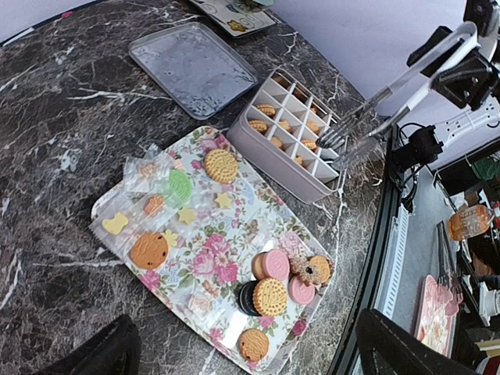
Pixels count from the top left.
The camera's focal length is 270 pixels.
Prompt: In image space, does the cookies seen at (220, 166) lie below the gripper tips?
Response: No.

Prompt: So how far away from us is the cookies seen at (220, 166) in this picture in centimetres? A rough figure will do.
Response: ~36 centimeters.

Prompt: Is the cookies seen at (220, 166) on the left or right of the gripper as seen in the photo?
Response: Left.

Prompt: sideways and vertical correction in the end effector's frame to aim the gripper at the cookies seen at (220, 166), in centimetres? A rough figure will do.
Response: Left by 3 centimeters; down by 3 centimeters.

